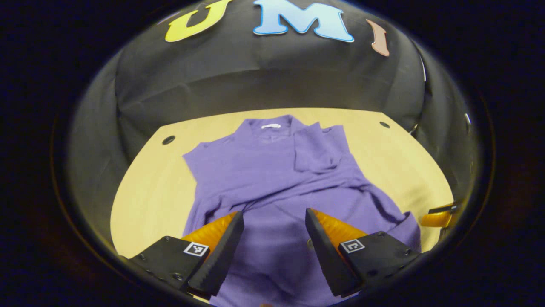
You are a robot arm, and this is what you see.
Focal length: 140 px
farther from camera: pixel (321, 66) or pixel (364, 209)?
Pixel (321, 66).

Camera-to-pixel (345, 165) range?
247mm.

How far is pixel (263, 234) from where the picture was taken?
167mm.

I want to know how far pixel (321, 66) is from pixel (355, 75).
152mm.

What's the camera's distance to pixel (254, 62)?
367mm.

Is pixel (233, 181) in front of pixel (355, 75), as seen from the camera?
Yes.

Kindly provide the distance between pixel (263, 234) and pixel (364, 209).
171mm.

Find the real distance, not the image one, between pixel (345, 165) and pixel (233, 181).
220mm.

